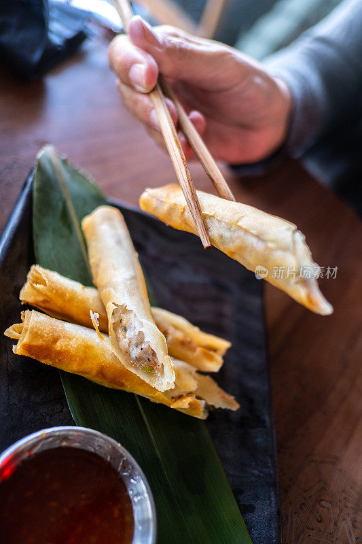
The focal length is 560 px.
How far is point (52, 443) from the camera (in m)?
0.280
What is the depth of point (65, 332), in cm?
30.7
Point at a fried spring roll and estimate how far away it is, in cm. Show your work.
Location: (109, 367)
Endpoints: (9, 328), (237, 408)
Span in the image = √((237 - 9)² + (408 - 328)²) = 242 px
Physical span ≈ 13.3 cm
Depth = focal length × physical span / span in the image = 560 × 13.3 / 242 = 30.8 cm
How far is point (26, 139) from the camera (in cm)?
44.3
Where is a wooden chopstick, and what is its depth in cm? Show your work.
Location: (197, 145)
Endpoints: (159, 77), (229, 199)
Span in the image = √((229 - 159)² + (199 - 77)²) = 141 px
Physical span ≈ 8.0 cm
Depth = focal length × physical span / span in the image = 560 × 8.0 / 141 = 31.8 cm
